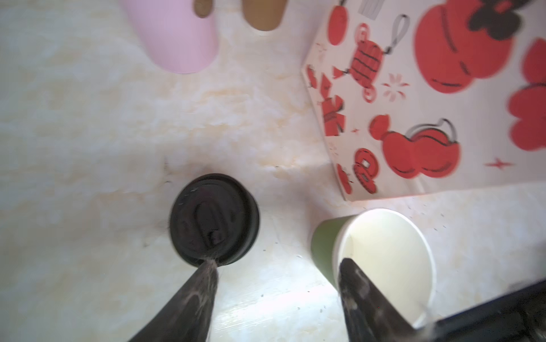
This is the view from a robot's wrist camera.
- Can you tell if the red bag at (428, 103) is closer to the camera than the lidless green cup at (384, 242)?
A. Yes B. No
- A.
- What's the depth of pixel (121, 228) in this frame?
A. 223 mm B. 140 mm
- A.
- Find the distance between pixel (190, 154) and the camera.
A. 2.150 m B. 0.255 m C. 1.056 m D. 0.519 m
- B.
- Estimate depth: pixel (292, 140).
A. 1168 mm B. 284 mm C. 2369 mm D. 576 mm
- B.
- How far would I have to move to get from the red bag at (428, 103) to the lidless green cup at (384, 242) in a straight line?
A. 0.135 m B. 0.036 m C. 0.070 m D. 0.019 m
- A.
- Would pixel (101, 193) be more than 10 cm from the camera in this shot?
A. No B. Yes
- B.
